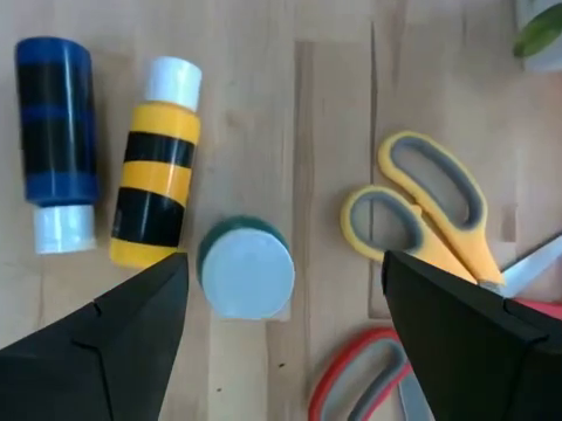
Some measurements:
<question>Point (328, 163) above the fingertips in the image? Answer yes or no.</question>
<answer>Yes.</answer>
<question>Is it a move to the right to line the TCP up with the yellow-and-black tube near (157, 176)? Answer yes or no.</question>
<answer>No.</answer>
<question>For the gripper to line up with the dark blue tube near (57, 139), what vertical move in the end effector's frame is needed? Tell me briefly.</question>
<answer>Nudge it 2.5 centimetres up.</answer>
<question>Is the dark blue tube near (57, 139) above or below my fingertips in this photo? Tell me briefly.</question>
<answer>The dark blue tube near (57, 139) appears above the fingertips in the photo.</answer>
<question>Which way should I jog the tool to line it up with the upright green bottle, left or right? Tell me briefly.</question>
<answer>left</answer>
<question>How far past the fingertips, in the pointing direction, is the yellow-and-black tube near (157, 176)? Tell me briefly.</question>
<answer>The yellow-and-black tube near (157, 176): 7.2 centimetres.</answer>
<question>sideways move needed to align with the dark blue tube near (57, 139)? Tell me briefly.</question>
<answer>Just about 10.1 centimetres to the left.</answer>
